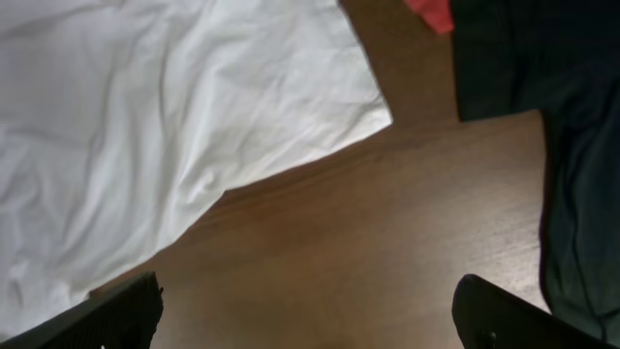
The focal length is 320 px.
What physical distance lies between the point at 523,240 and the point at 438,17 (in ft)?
0.829

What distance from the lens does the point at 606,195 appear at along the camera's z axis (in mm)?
320

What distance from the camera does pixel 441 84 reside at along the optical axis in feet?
1.069

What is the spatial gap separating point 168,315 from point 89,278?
0.348 feet

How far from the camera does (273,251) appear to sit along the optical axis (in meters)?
0.360

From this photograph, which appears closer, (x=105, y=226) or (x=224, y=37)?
(x=224, y=37)

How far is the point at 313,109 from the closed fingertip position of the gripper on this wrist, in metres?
0.265

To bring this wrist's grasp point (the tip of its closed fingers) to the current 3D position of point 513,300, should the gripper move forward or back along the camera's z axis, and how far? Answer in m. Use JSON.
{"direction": "back", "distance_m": 0.021}

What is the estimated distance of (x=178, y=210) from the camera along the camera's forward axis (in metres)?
0.363

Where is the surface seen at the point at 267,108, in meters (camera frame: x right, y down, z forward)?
(-0.043, -0.071, 0.342)

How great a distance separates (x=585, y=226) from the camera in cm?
32.6

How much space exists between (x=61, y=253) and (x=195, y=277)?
0.170m

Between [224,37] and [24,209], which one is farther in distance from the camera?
[24,209]

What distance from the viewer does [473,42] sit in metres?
0.315

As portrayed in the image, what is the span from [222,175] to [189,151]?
0.152ft

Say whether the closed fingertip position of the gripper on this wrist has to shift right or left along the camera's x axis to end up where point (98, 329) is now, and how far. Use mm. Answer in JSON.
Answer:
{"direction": "left", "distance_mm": 45}

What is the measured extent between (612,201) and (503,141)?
12.5 cm

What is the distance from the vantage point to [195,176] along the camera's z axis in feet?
1.172

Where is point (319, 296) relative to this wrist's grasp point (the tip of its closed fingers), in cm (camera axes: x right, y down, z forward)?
(1.4, 10.7, 26.7)

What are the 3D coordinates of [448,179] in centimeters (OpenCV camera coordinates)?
(15.1, 0.7, 33.6)

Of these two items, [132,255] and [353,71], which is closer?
[353,71]

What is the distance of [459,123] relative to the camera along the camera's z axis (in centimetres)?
32.9

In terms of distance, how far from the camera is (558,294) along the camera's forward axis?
338 millimetres

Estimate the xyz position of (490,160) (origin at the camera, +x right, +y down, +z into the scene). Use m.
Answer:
(0.194, -0.014, 0.331)

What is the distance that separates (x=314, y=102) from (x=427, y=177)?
0.147m
